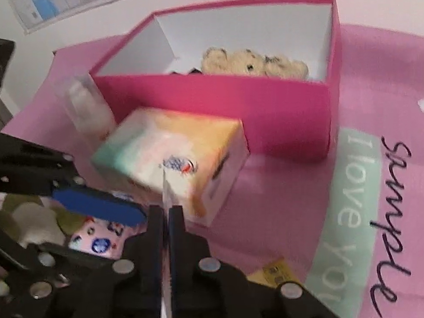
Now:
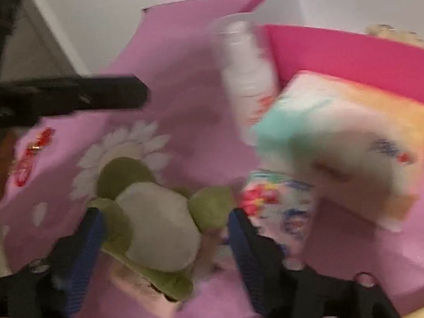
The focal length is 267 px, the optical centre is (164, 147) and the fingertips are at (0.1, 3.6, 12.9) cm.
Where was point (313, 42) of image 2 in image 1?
[137, 86]
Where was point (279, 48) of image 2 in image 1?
[116, 93]
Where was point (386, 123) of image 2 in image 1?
[181, 142]
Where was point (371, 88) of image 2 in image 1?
[186, 114]
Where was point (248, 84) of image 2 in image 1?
[88, 127]
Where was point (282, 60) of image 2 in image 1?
[118, 102]
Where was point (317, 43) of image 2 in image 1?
[140, 86]
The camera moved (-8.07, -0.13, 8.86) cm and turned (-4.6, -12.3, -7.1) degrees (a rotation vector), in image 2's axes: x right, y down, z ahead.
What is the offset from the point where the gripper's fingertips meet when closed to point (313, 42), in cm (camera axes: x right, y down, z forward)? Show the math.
In image 1: (137, 86)
Lens distortion: too large to triangulate
Depth by eye ≈ 17.9 cm
Right of the camera ≈ 12.0 cm
Down from the camera ≈ -8.4 cm
From the fingertips = (right, down, depth) - fingertips = (12.0, -8.4, 17.9) - (0.1, 3.6, 12.9) = (11.9, -12.0, 5.0) cm
Would the fingertips close on that exact spot? no
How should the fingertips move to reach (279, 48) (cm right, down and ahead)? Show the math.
In image 1: (116, 93)
Lens distortion: too large to triangulate
Depth by eye ≈ 21.2 cm
Right of the camera ≈ 10.3 cm
Down from the camera ≈ -8.8 cm
From the fingertips = (right, down, depth) - fingertips = (10.3, -8.8, 21.2) - (0.1, 3.6, 12.9) = (10.2, -12.4, 8.3) cm
Would the fingertips close on that exact spot? no
